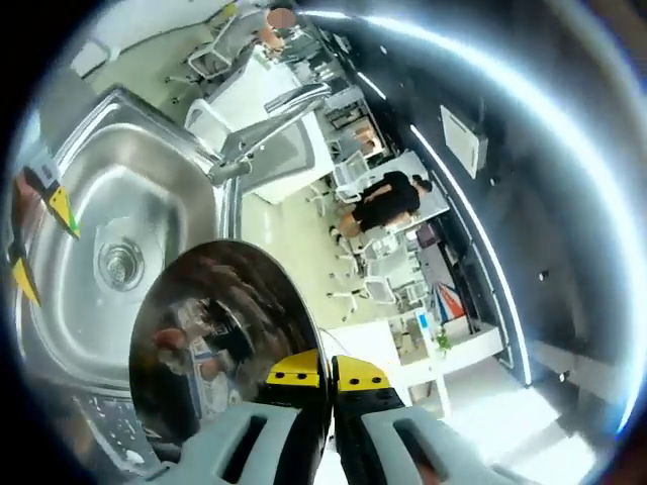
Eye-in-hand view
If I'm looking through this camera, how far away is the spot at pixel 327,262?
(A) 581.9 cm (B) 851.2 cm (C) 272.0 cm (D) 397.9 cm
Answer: C
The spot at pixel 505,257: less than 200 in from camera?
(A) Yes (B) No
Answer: A
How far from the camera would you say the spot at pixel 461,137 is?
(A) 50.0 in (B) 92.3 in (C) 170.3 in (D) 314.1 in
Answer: B
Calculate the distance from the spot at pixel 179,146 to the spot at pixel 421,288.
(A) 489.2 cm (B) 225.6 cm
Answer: A
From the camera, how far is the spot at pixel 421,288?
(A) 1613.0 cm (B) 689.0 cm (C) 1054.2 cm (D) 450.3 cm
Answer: D
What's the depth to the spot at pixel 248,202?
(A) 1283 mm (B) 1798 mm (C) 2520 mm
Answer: B
